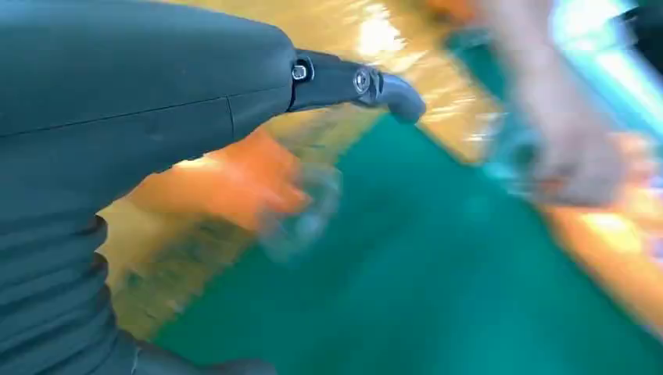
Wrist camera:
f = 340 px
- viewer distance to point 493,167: 35.4 cm
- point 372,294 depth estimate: 23.1 cm
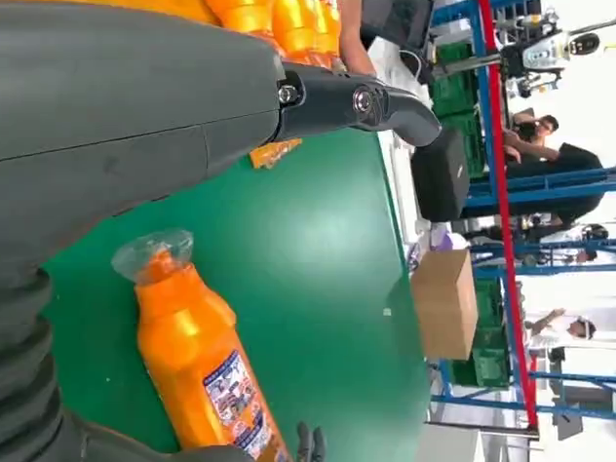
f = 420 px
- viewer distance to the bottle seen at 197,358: 33.0 cm
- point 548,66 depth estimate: 339.6 cm
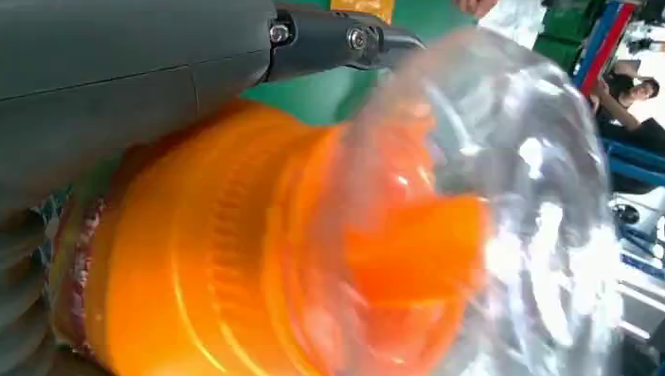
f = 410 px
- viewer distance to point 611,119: 241.3 cm
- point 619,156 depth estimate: 227.5 cm
